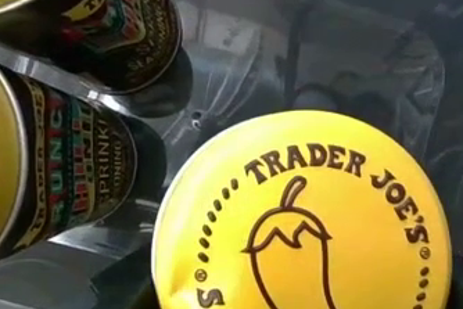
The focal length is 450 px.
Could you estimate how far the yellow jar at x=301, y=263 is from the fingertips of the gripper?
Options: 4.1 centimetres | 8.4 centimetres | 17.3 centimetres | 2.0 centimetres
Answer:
4.1 centimetres
